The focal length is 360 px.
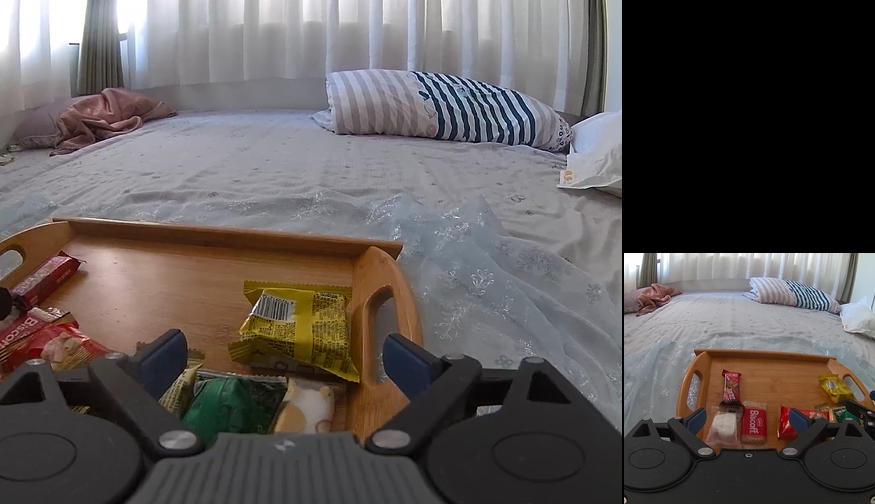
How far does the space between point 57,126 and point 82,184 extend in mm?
603

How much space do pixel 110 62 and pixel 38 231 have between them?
143.4 centimetres

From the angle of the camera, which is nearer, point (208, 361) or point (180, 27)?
point (208, 361)

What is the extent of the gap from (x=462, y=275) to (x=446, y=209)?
21.8cm

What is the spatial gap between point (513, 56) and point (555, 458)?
170.5 cm

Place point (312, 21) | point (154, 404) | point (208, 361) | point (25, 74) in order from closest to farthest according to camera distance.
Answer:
point (154, 404) → point (208, 361) → point (25, 74) → point (312, 21)

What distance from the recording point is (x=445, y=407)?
68 mm

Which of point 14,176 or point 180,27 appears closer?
point 14,176

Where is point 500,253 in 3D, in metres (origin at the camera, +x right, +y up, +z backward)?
(0.168, -0.001, -0.294)

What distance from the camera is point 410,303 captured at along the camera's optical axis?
8.24 inches

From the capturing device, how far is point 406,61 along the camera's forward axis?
4.383ft

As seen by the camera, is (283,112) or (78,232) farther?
(283,112)

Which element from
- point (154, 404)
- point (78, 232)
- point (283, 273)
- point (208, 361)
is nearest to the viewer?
point (154, 404)

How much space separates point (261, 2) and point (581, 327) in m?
1.594

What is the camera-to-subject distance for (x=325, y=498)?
0.143 feet

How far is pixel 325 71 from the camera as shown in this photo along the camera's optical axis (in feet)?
4.538

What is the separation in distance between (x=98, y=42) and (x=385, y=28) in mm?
1230

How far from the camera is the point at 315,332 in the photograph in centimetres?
20.6

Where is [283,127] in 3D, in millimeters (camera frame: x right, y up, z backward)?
(-76, 367, -1042)

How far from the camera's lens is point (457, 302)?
0.860 ft

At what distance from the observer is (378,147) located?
2.811 feet

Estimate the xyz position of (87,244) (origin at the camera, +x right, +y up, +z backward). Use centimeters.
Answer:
(-22.9, 0.8, -32.6)

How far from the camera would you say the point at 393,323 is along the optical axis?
0.752 ft
